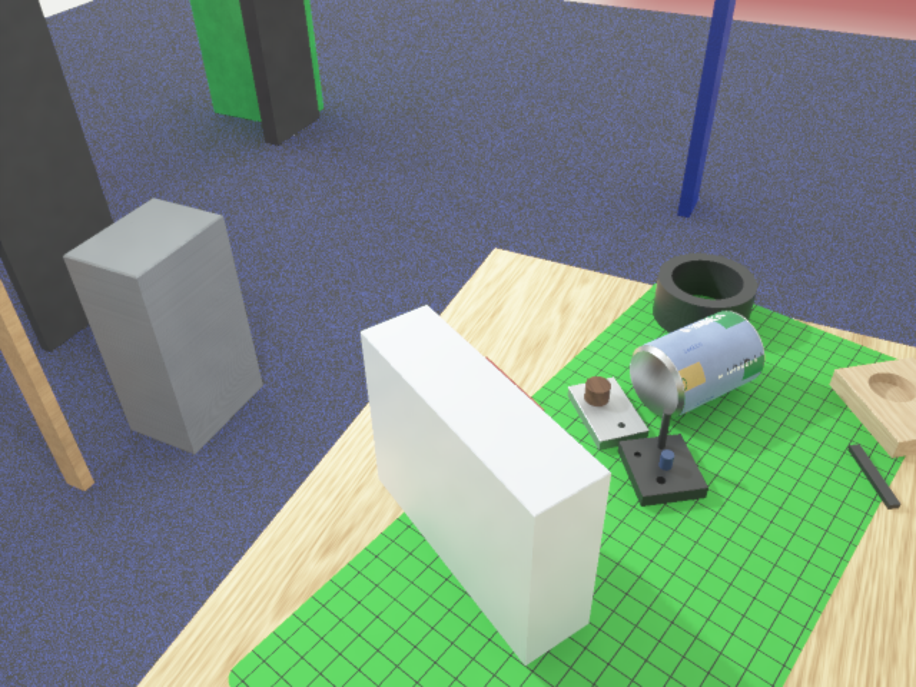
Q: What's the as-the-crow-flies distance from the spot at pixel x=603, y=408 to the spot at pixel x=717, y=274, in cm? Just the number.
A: 24.8
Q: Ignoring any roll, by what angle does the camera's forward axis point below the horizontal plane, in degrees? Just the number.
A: 39
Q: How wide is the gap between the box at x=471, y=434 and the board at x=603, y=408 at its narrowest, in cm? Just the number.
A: 12.5
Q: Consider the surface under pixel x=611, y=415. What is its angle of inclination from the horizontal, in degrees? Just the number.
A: 1
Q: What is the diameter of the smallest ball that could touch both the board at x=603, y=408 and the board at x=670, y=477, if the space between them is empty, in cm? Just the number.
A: 0.6
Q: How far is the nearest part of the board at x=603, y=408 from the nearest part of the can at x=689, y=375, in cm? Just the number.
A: 1.1
